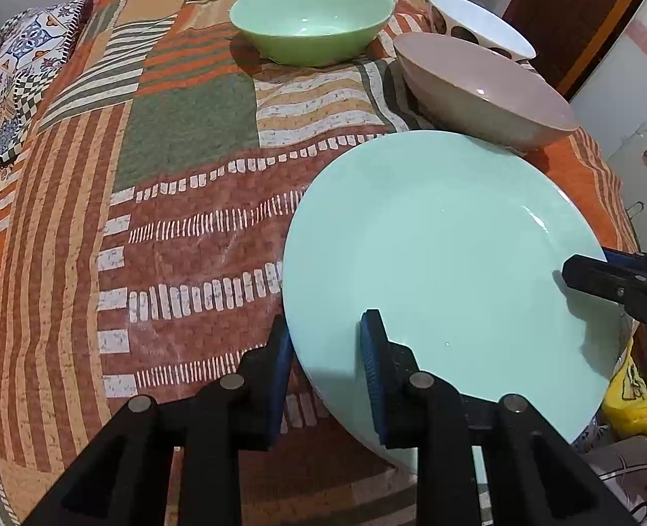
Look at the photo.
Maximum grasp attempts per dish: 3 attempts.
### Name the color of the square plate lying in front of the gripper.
The plate is round; it's mint green.

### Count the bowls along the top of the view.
Three

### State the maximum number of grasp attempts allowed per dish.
The limit is 3 attempts per dish.

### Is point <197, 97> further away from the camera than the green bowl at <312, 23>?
no

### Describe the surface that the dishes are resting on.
They are resting on a multicolored patchwork-style fabric with stripes in brown, orange, green and white.

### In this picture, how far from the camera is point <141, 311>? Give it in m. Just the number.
0.15

